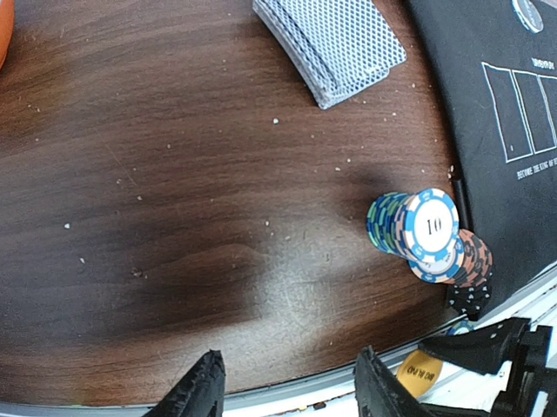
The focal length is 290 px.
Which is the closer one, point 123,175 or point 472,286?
point 123,175

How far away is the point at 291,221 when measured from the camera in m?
0.173

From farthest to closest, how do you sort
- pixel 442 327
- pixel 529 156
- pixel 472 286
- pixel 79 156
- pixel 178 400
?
pixel 529 156 > pixel 442 327 > pixel 472 286 > pixel 79 156 > pixel 178 400

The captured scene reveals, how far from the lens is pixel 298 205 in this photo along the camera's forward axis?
174mm

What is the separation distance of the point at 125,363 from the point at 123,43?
0.203 m

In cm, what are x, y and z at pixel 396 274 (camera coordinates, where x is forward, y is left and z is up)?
(19.2, -7.6, -4.0)

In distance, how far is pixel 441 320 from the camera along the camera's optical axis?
0.672 feet

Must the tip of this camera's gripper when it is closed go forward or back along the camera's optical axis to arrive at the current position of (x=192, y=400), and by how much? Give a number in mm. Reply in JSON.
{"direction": "back", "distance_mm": 30}

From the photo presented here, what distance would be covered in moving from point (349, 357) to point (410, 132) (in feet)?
0.545

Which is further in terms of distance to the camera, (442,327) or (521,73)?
(521,73)

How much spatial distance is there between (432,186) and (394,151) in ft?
0.135

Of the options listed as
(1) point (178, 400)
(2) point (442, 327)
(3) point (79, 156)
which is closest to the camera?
(1) point (178, 400)

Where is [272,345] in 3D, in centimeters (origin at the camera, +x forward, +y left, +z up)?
(17.2, 0.9, -8.0)

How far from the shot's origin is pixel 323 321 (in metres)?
0.179

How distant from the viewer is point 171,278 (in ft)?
0.514

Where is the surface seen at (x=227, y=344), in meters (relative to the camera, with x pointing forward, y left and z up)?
(0.165, 0.036, -0.078)

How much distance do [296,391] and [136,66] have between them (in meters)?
0.236

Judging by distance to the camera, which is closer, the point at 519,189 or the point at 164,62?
the point at 164,62

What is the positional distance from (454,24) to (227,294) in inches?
11.49

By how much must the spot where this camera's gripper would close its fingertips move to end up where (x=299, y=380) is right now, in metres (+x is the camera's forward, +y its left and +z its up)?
(0.084, -0.008, -0.058)

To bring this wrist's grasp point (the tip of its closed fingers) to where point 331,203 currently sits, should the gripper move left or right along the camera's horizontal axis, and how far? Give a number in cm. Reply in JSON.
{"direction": "right", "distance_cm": 2.6}

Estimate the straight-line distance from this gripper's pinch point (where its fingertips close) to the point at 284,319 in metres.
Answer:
0.080

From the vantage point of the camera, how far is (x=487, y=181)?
0.203m

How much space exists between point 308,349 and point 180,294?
88 mm

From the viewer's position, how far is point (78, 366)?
14.0 cm

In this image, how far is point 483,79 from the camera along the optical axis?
20.9 cm

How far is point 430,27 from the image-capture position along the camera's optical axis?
18.5 cm
